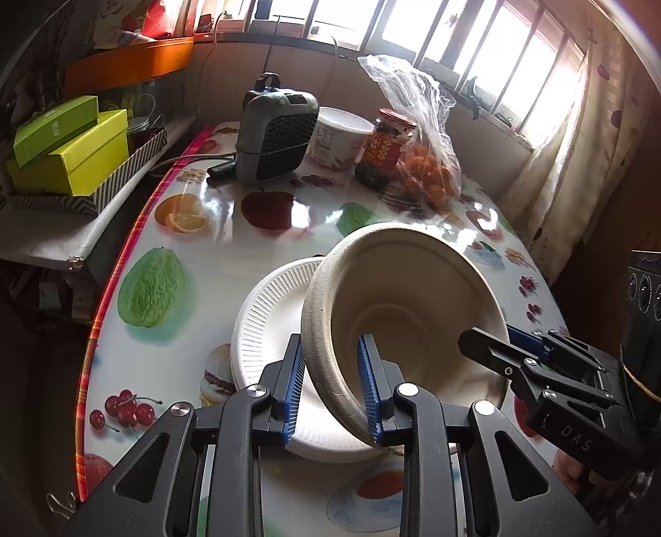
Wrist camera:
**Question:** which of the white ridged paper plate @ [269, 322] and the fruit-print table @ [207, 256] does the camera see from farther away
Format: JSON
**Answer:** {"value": "fruit-print table"}

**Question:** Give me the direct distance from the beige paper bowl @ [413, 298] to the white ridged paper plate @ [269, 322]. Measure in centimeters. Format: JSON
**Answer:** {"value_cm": 11.2}

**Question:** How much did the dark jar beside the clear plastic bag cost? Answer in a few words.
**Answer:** Can't tell from the photo.

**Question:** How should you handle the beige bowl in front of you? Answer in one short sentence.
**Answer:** Grip it gently by the rim so that it doesn't get crushed or bent.

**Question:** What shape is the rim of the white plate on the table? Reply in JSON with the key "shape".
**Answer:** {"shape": "round"}

